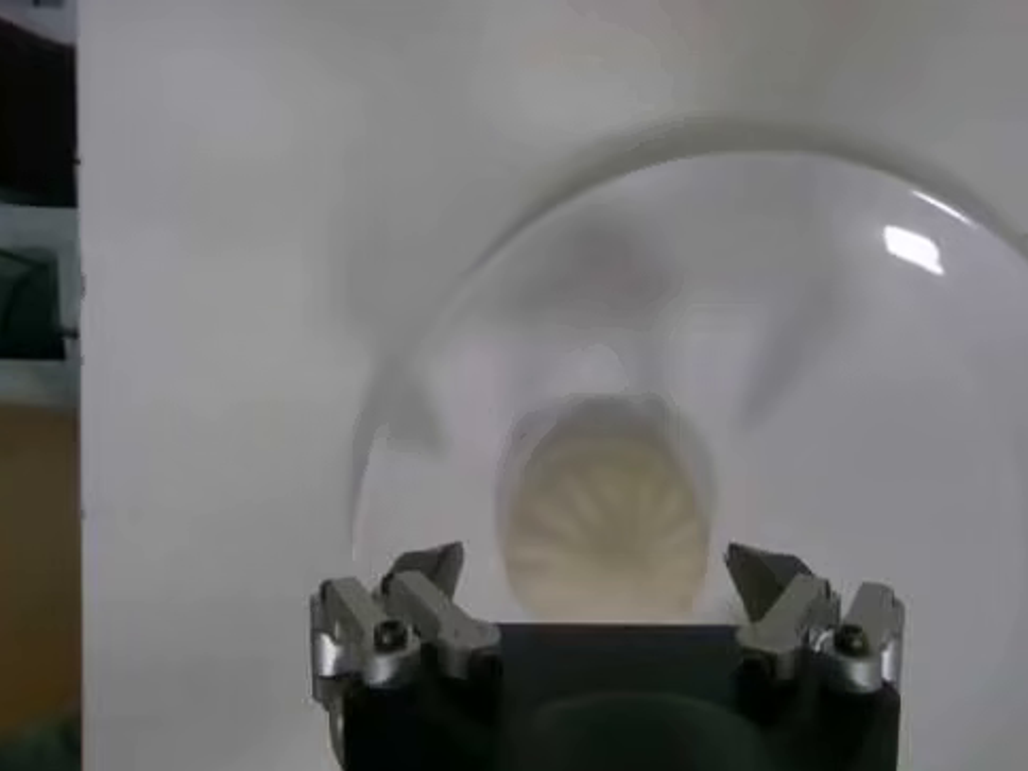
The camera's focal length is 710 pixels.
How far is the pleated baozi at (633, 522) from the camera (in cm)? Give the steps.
True size ≈ 8.2 cm
Endpoints: (502, 522), (706, 522)
Apparent size = 706 - 502 = 204 px
Depth = focal length × true size / apparent size = 710 × 8.2 / 204 = 28.5 cm
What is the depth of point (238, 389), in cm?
27.8
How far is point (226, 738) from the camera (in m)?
0.28
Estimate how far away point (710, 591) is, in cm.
28.6
